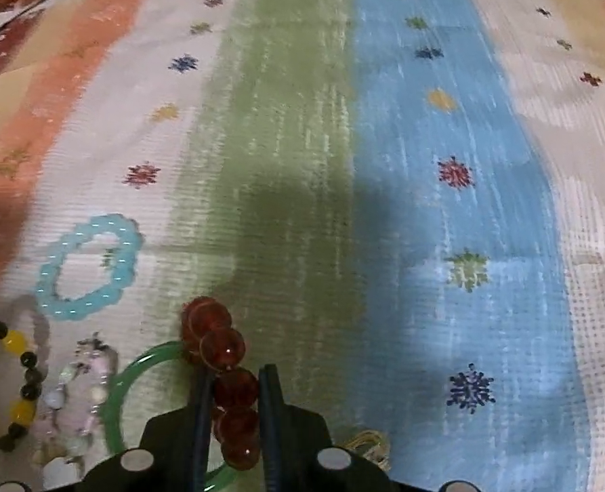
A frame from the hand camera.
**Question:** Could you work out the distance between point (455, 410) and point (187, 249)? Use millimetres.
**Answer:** around 160 millimetres

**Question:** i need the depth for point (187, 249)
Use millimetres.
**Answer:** around 221 millimetres

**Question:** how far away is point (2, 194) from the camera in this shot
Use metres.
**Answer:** around 0.262 metres

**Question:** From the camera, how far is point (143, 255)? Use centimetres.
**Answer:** around 22.1 centimetres

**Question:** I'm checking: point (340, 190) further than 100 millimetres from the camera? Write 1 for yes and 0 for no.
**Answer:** 1

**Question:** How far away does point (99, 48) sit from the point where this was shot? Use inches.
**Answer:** around 13.6 inches

